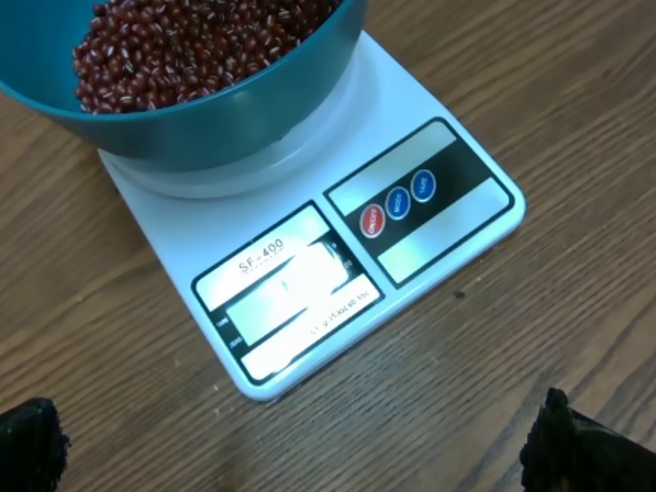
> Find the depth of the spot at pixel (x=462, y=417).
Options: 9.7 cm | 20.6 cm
20.6 cm
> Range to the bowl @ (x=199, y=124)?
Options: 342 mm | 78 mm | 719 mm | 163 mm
163 mm
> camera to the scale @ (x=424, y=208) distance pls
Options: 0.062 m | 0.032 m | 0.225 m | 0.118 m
0.225 m
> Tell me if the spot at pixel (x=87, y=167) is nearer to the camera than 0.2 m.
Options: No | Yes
No
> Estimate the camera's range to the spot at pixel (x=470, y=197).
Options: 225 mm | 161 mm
225 mm
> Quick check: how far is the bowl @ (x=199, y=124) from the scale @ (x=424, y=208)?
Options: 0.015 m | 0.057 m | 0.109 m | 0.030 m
0.109 m
